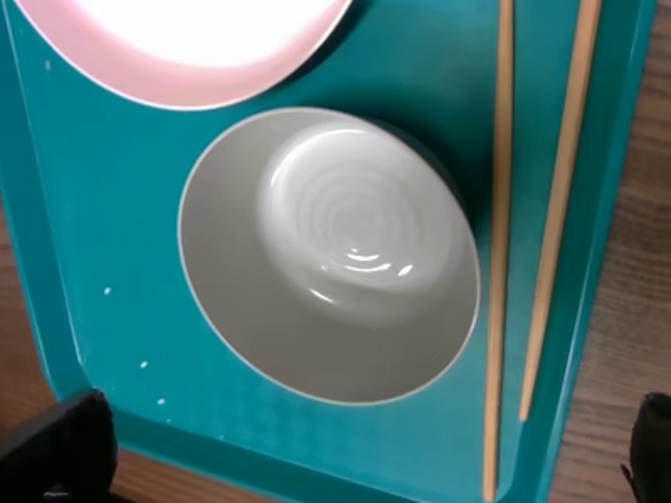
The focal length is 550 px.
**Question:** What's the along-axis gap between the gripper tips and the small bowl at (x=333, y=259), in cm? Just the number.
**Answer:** 14.7

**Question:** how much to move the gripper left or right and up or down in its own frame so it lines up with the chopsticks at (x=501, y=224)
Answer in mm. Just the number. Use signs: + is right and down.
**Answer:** (+52, +20)

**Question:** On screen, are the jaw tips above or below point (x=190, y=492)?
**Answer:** above

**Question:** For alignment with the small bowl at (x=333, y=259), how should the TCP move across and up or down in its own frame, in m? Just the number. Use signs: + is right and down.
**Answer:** (-0.018, +0.048)

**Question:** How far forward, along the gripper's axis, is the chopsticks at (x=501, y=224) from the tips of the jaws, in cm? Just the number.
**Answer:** 12.7

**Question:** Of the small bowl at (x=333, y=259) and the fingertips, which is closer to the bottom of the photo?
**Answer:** the fingertips

